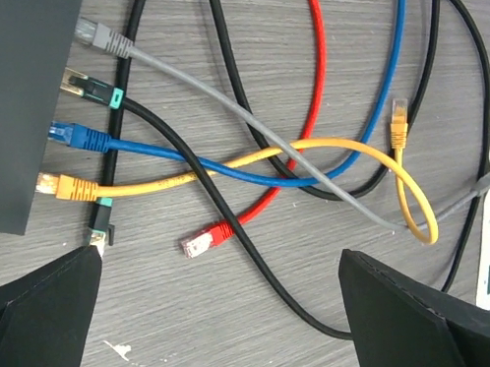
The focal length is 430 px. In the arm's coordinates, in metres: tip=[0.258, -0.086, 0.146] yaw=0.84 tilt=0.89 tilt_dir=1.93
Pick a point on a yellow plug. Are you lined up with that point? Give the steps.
Yellow plug: at (62, 186)
Spot straight below the gripper: (112, 210)
Gap right in the picture ≈ -0.032 m
Gap up in the picture ≈ 0.017 m
Picture right, in the arm's axes = (cos(yaw), sin(yaw)) = (cos(0.84), sin(0.84)) = (0.667, 0.745)
Picture up, in the arm's axes = (-sin(yaw), cos(yaw)) = (-0.745, 0.667)
Move = gap right × picture right + gap up × picture up = -0.032 × (0.667, 0.745) + 0.017 × (-0.745, 0.667) = (-0.034, -0.013) m
New position = tip + move = (0.258, -0.086) + (-0.034, -0.013) = (0.224, -0.099) m
Distance to move = √((-0.034)² + (-0.013)²) = 0.036 m
Lined up (within 0.02 m)? 0.036 ≥ 0.02, so no
